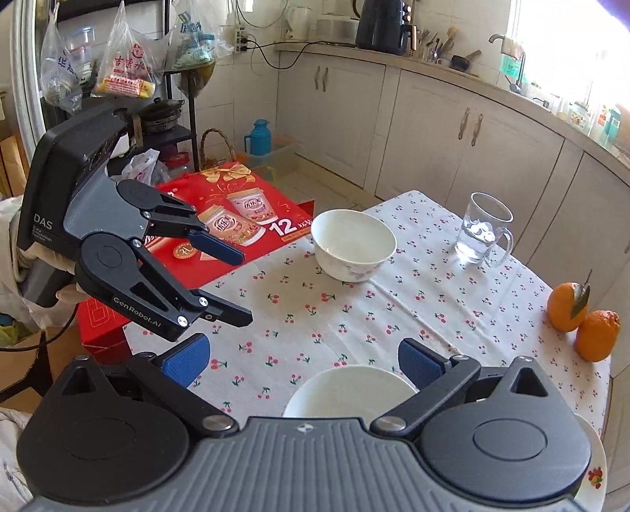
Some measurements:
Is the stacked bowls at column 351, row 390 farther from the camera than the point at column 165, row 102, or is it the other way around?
The point at column 165, row 102
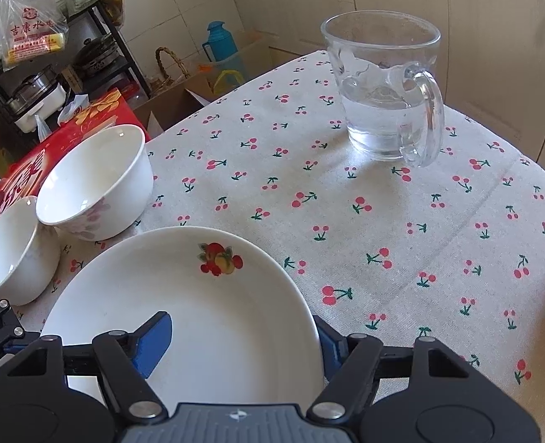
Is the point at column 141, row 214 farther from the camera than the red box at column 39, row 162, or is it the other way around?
The red box at column 39, row 162
